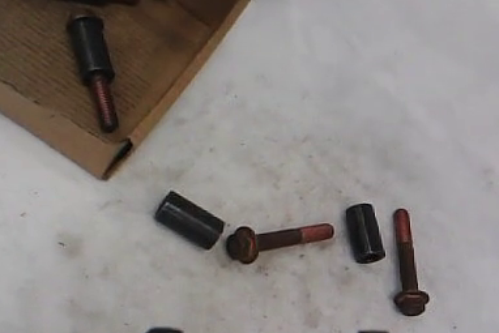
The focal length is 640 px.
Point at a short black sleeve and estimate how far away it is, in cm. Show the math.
Pixel: (190, 221)
Endpoints: (161, 204), (219, 239)
Span in pixels = √((219 − 161)² + (239 − 204)²) = 68 px
Real span ≈ 3.5 cm
Distance = focal length × real span ÷ span in pixels = 640 × 3.5 ÷ 68 = 32.9 cm
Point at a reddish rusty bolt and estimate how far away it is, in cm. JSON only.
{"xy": [280, 242], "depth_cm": 35.9}
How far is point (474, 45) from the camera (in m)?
0.58
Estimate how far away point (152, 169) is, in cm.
35.3
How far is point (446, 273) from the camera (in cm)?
42.3
